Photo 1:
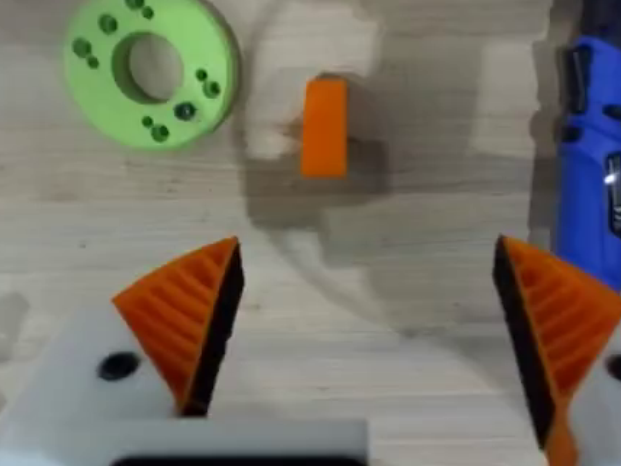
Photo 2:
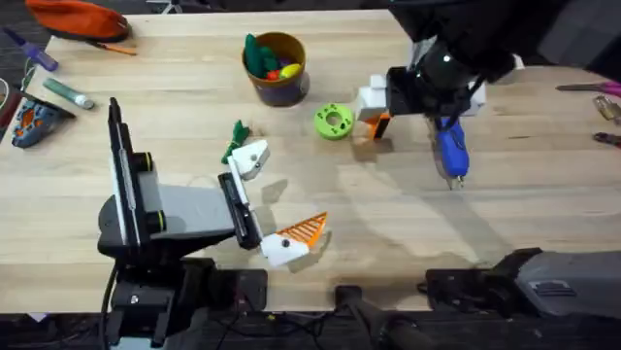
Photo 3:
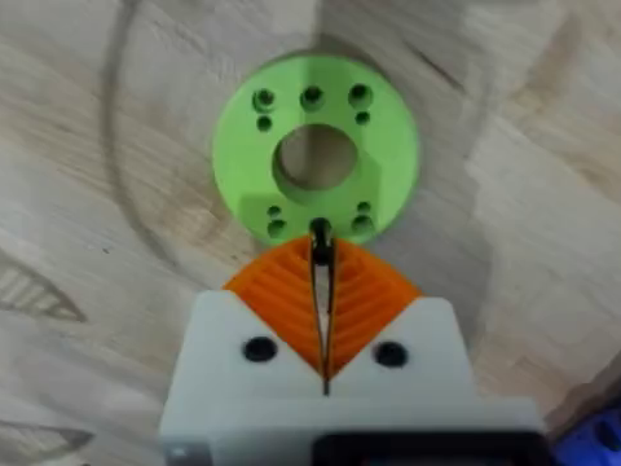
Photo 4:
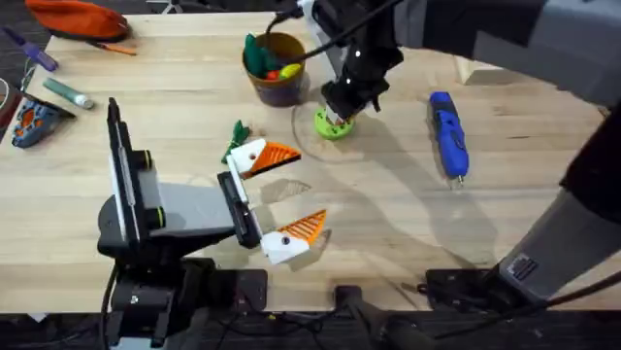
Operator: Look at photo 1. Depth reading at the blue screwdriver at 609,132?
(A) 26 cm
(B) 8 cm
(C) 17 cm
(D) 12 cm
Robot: (A) 26 cm
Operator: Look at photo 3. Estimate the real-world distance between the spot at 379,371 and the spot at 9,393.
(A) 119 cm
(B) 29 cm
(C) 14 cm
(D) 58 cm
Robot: (B) 29 cm
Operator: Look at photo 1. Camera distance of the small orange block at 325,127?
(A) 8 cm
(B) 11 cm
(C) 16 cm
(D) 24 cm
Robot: (D) 24 cm
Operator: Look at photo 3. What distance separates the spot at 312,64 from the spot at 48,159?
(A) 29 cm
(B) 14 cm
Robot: (B) 14 cm
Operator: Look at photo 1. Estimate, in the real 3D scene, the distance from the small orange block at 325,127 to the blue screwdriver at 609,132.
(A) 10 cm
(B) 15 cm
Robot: (B) 15 cm
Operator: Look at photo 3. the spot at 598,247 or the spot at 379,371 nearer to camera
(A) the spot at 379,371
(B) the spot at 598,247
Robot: (A) the spot at 379,371
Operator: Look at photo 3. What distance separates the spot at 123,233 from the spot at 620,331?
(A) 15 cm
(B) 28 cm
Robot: (B) 28 cm
